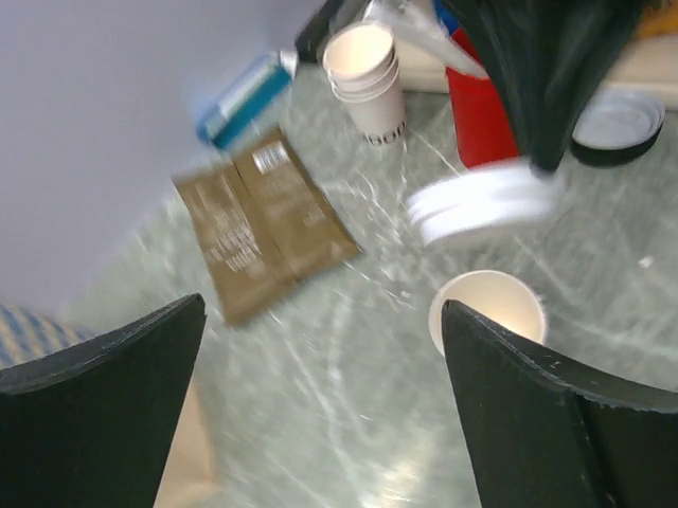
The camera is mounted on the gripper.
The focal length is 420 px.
| end effector tip to the brown coffee pouch at pixel (314, 242) distance (mm) | 384 |
| the cup at pixel (485, 140) L/R | right |
| gripper advance to level with the cup at pixel (485, 140) (mm) | 316 |
